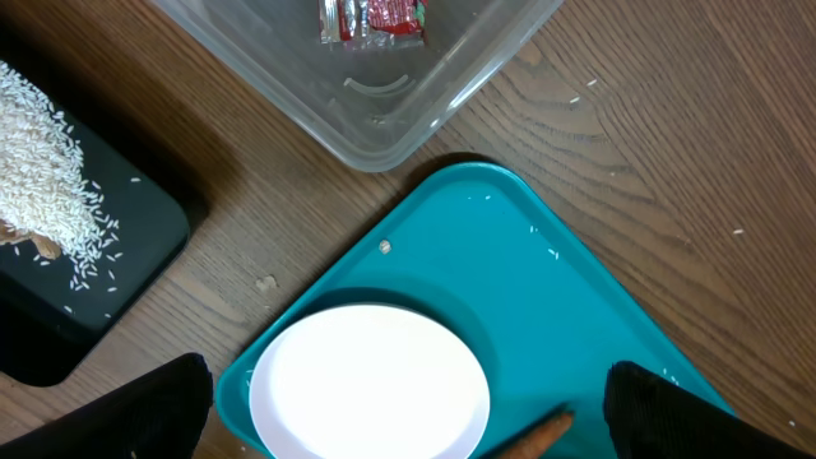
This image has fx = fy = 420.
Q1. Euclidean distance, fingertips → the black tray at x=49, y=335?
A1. Distance is 349 millimeters.

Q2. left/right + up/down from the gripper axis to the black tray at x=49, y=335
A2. Shift 272 millimeters to the left and 136 millimeters down.

